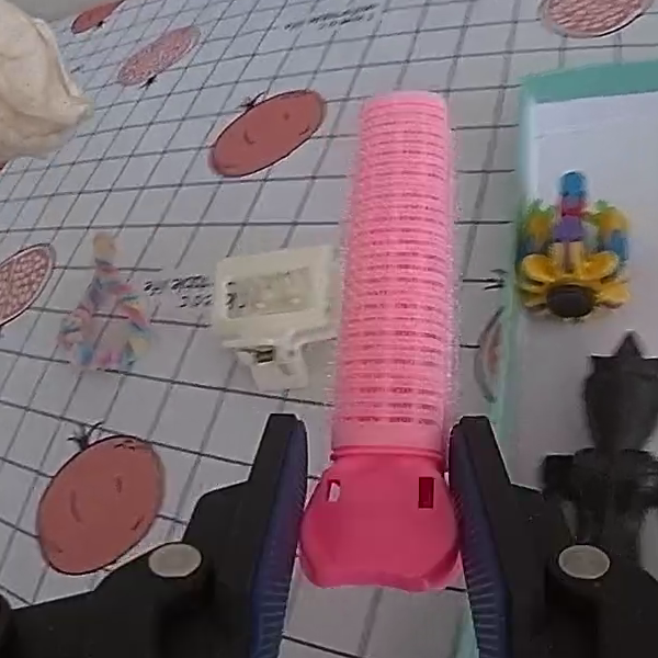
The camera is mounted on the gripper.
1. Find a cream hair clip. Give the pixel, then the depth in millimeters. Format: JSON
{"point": [276, 313], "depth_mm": 247}
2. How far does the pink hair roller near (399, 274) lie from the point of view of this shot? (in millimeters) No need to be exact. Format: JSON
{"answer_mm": 130}
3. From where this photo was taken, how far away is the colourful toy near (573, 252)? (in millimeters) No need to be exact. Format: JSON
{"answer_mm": 201}
